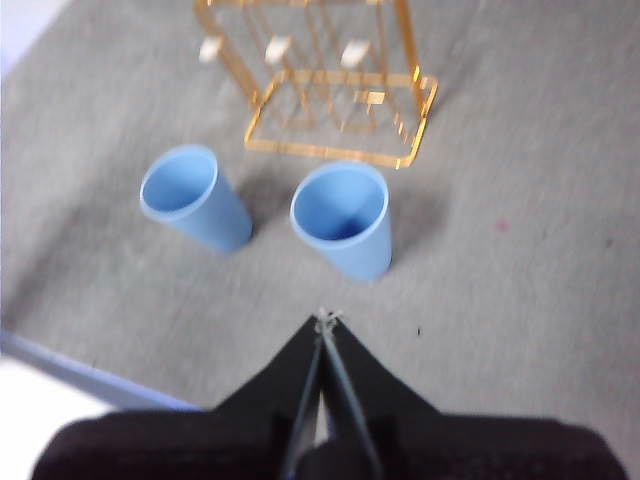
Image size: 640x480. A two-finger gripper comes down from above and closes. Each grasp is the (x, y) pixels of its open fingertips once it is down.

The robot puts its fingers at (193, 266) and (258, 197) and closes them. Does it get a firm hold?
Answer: No

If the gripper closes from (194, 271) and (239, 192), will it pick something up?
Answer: No

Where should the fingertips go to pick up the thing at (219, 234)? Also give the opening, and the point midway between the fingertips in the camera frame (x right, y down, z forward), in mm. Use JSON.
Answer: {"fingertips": [[160, 228], [226, 168]], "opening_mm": 90, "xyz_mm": [-137, -41, 460]}

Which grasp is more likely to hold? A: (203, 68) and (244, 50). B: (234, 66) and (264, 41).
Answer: A

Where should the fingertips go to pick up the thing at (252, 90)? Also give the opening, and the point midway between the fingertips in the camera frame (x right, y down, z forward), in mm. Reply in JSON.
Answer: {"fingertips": [[199, 70], [247, 40]], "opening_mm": 62, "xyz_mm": [-112, -197, 487]}

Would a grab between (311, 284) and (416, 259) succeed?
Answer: No

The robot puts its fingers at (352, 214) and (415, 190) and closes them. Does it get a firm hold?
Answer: Yes

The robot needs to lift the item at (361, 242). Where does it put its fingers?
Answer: [[301, 247], [400, 217]]

